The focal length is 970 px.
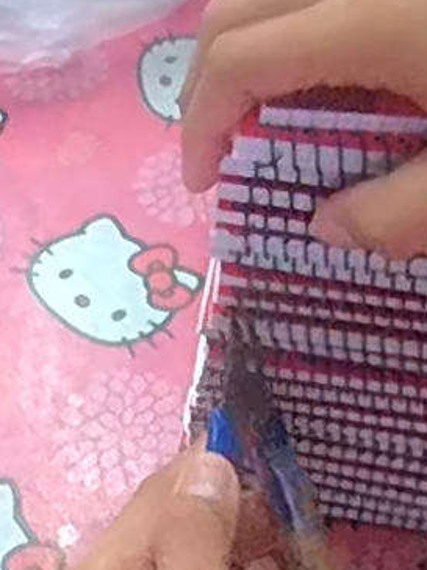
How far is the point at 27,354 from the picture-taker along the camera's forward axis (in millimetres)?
494

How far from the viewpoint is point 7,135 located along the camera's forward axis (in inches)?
22.83

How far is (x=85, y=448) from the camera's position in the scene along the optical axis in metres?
0.466

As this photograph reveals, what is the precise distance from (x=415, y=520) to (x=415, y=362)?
0.391ft

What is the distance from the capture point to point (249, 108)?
0.877 ft

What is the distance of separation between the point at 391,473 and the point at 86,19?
0.327 m

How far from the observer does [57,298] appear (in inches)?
20.27

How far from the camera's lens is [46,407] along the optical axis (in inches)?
18.78

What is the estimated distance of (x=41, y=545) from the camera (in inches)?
17.19

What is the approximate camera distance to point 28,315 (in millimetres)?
508

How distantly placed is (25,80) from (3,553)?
30.5 cm

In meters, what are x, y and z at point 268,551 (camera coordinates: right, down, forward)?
(0.018, 0.091, 0.344)

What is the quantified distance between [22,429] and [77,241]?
0.116 m

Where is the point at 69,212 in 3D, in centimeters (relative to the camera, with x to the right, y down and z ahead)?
(-8.2, -4.1, 54.8)

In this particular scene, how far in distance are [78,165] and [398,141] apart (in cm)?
32.7

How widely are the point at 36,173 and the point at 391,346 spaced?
28.7 cm

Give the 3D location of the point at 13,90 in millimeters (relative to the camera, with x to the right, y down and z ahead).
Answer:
(-127, -124, 604)

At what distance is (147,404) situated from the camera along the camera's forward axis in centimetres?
48.1
